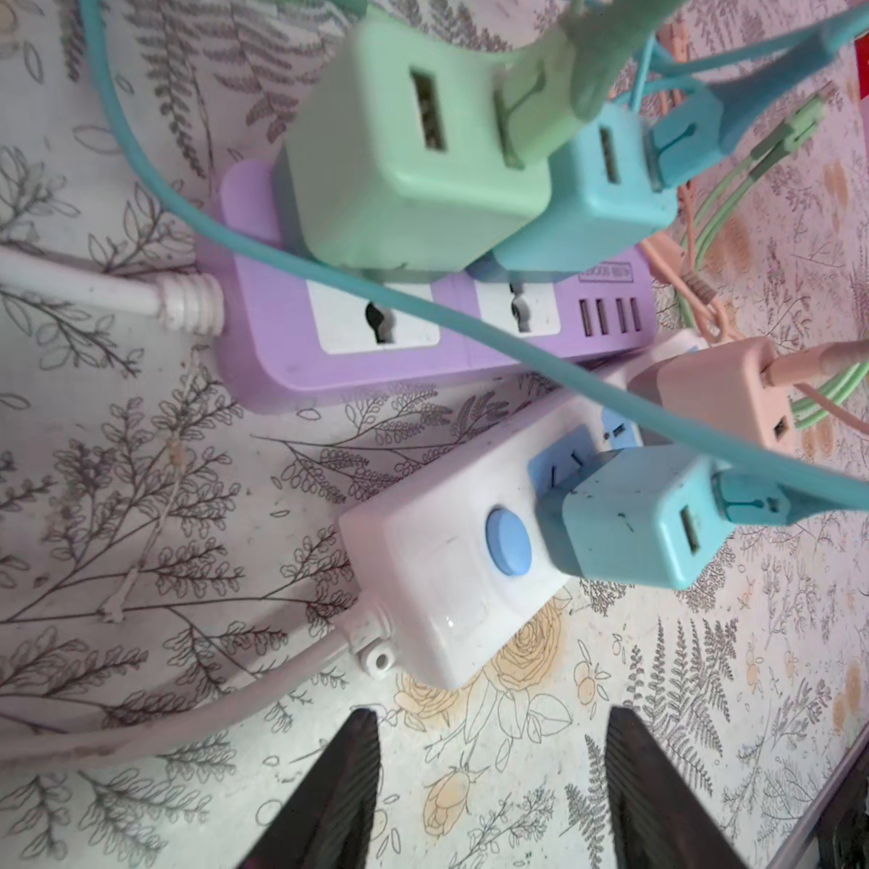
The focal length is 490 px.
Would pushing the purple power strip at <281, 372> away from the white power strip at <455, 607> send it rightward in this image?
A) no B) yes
A

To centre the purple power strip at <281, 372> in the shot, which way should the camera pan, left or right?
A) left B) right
A

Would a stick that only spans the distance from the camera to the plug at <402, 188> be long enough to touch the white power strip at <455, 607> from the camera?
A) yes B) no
B

